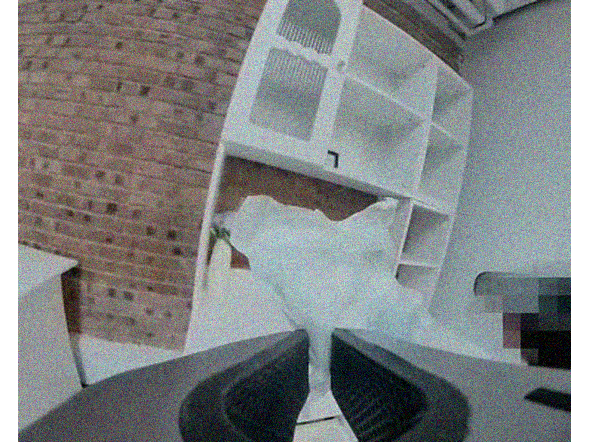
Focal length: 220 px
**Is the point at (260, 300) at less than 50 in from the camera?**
yes

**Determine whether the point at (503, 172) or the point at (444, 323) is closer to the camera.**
The point at (503, 172) sits closer.

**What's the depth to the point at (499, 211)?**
Looks like 34.6 in.

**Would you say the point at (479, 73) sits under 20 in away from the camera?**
no

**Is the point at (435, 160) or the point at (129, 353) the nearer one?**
The point at (129, 353) is the nearer one.

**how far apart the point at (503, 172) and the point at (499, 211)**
Somewhere around 8.3 in.

